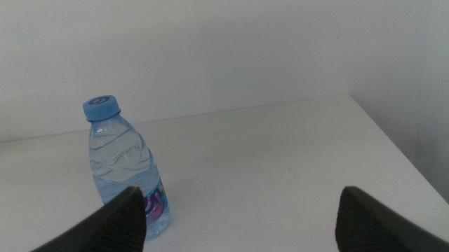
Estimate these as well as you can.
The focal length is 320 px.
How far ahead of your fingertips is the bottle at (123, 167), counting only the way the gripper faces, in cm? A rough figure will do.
About 18 centimetres along the axis.

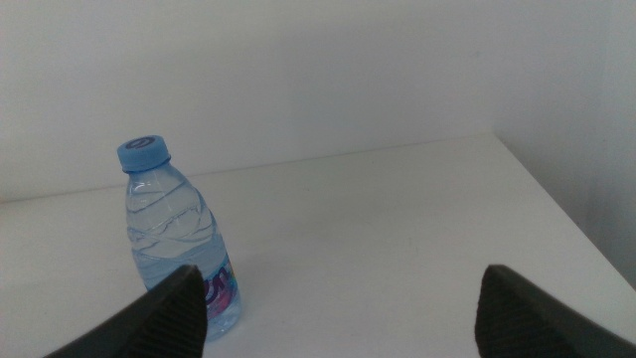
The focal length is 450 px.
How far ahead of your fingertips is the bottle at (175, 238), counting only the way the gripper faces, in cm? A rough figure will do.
About 18 centimetres along the axis.

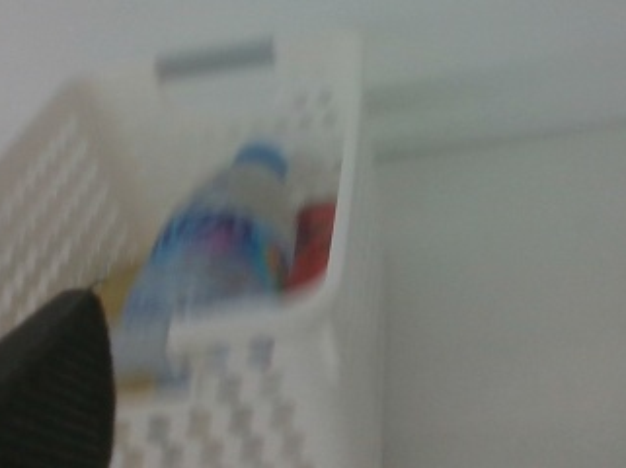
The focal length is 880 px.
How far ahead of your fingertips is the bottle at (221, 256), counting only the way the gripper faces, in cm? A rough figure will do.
About 25 centimetres along the axis.

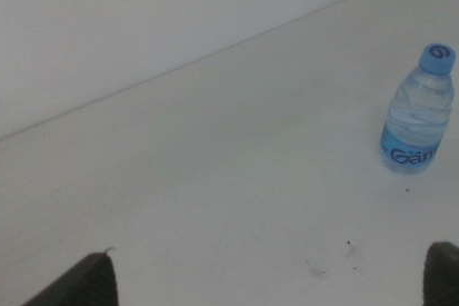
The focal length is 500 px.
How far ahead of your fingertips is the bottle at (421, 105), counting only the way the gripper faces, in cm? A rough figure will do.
About 39 centimetres along the axis.

